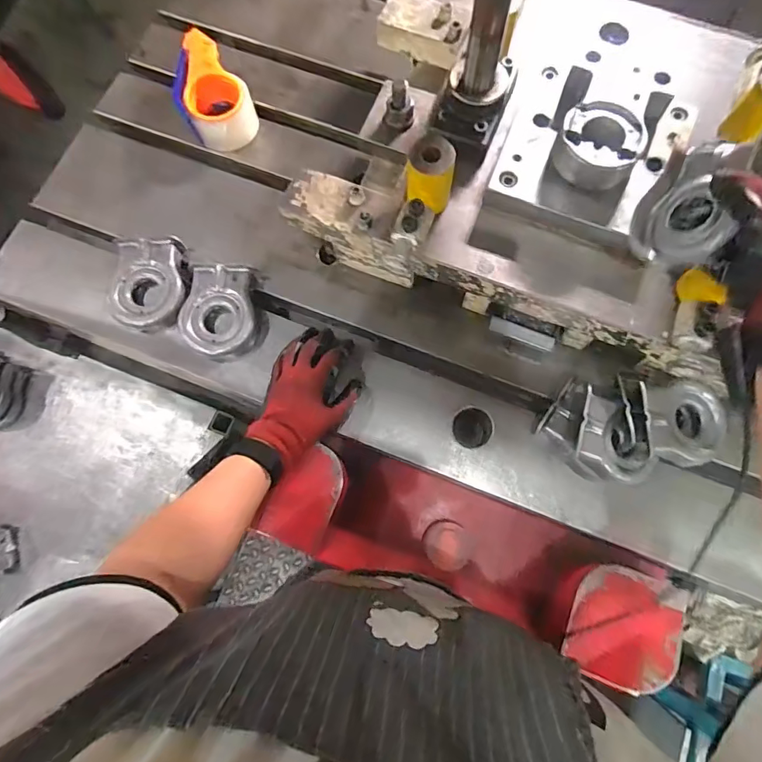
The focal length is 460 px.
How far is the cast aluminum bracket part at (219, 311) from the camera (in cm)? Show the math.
Edge pixels: (219, 263), (219, 359)
Real size ≈ 12.5 cm
Size in the image = 359 - 263 = 96 px
Depth = focal length * real size / size in the image = 460 * 12.5 / 96 = 59.9 cm
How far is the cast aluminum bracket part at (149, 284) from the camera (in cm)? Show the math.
Edge pixels: (150, 238), (150, 331)
Real size ≈ 12.5 cm
Size in the image = 331 - 238 = 93 px
Depth = focal length * real size / size in the image = 460 * 12.5 / 93 = 61.8 cm
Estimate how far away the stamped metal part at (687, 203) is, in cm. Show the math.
Edge pixels: (691, 147), (691, 266)
Real size ≈ 11.3 cm
Size in the image = 266 - 147 = 119 px
Depth = focal length * real size / size in the image = 460 * 11.3 / 119 = 43.7 cm
